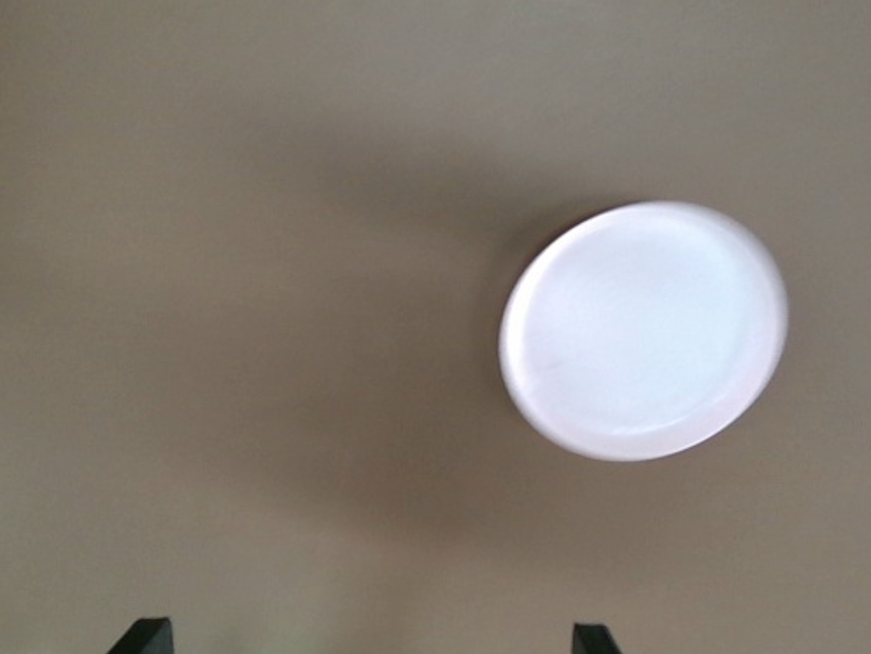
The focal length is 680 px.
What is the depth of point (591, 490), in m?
0.54
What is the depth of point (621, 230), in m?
0.45
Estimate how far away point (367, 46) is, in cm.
41.8
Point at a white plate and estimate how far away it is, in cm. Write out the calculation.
Position in the image: (642, 328)
Opposite edges: (512, 396), (775, 265)
Span in the image = √((775 - 512)² + (396 - 265)²) = 294 px
Physical span ≈ 19.4 cm
Distance = focal length · physical span / span in the image = 680 · 19.4 / 294 = 44.9 cm
